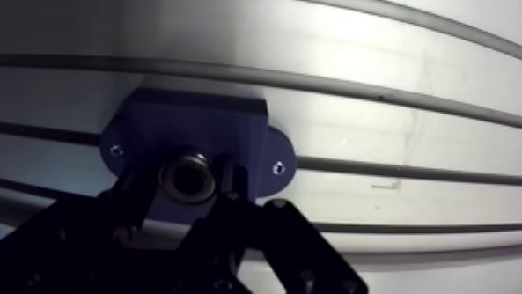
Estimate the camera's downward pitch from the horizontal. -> 63 deg.
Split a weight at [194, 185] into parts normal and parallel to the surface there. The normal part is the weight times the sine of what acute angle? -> 71 deg.
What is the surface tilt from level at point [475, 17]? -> 0 deg.
